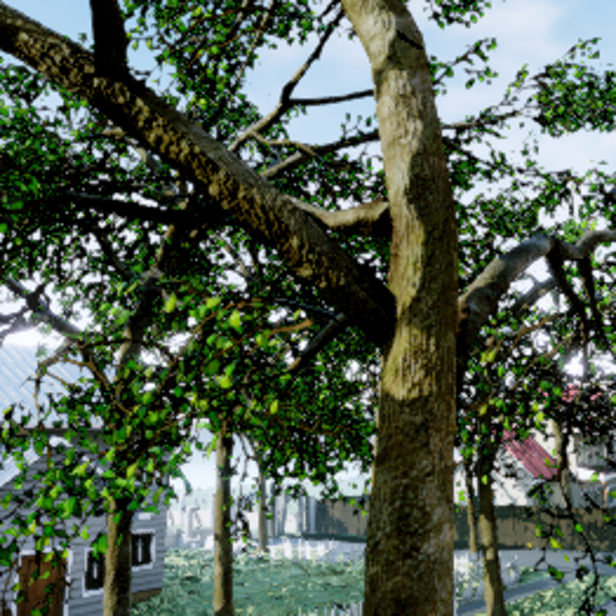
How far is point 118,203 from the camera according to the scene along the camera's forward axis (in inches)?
190

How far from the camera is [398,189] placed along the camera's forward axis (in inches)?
163

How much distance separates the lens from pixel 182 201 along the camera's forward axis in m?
15.9

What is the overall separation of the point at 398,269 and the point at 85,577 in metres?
23.4

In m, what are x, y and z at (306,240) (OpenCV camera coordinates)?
(0.02, -0.37, 4.01)

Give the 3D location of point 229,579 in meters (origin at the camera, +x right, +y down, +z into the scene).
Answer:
(-2.04, 7.50, 22.38)

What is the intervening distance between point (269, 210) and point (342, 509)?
166ft

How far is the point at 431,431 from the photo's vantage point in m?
3.69

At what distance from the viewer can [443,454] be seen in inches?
146

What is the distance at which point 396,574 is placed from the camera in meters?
3.53

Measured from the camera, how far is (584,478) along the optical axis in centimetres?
5010

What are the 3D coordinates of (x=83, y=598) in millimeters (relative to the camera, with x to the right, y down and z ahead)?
(-6587, 8622, 24603)

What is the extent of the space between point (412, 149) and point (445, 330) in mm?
1049

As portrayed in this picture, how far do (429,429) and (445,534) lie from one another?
490 mm

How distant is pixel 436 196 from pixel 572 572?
115ft

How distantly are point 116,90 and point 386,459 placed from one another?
2403 mm

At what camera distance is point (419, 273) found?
156 inches

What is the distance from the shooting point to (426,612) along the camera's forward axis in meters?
3.46
